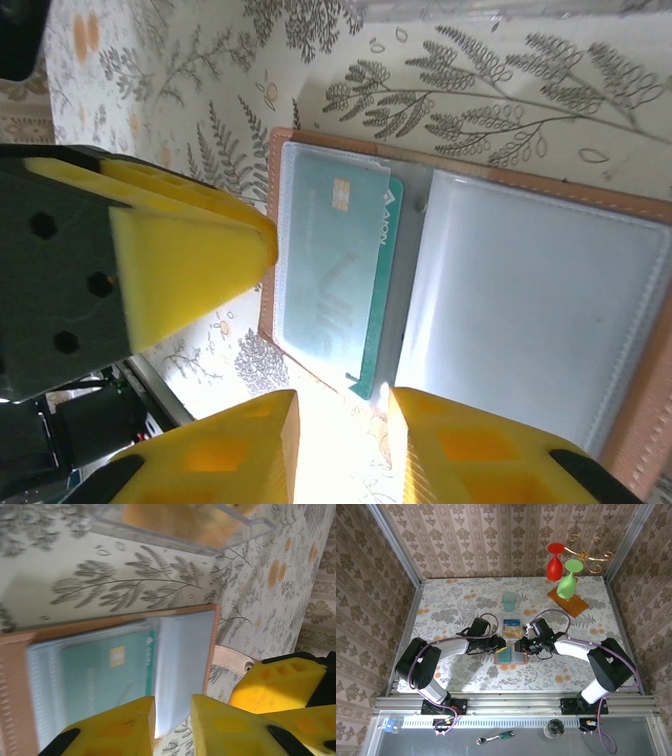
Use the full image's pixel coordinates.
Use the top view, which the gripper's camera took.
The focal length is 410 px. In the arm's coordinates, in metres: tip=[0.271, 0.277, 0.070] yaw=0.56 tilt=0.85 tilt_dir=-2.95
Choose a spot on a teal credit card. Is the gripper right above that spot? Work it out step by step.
Teal credit card: pixel (334, 275)
Spot straight below the gripper: (453, 348)
Offset right in the image: about -0.050 m
Offset up in the image: about 0.016 m
Image right, in the arm's axes = (cos(yaw), sin(yaw)) = (cos(0.56), sin(0.56)) = (0.847, 0.531)
Image up, in the arm's axes = (-sin(yaw), cos(yaw)) = (-0.531, 0.847)
Move = offset right * image right + offset up * image up = -0.050 * (0.847, 0.531) + 0.016 * (-0.531, 0.847) = (-0.051, -0.013) m
Target = tip + move = (0.271, 0.277) + (-0.051, -0.013) = (0.220, 0.264) m
Distance to move = sqrt((-0.051)^2 + (-0.013)^2) = 0.053 m
Lined up (within 0.02 m)? 0.053 >= 0.02, so no
